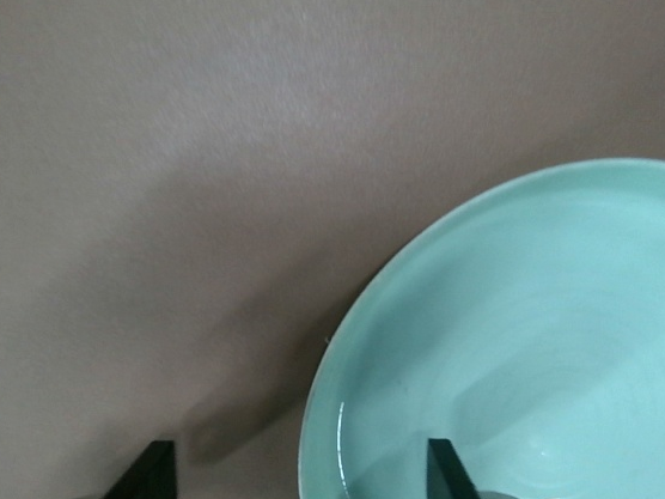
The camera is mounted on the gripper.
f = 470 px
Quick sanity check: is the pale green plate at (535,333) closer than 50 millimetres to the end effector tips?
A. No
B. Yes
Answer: A. No
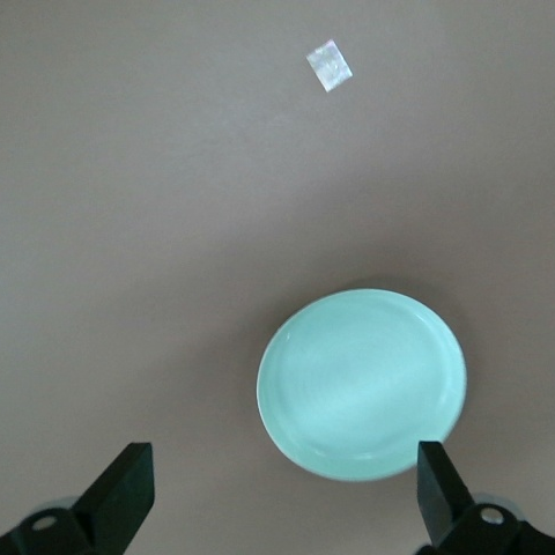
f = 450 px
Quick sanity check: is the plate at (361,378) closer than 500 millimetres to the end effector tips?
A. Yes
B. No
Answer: A. Yes
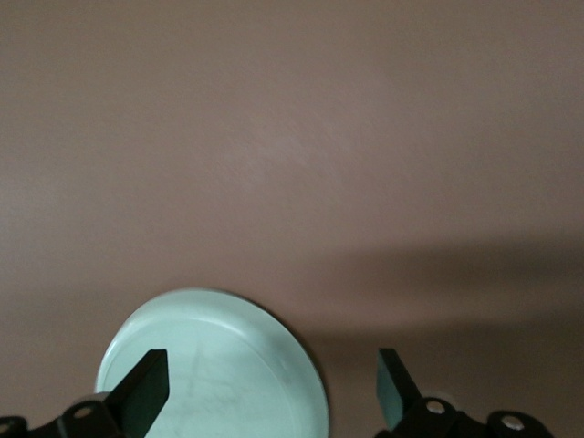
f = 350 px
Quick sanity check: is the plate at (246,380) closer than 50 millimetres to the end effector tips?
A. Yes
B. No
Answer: B. No
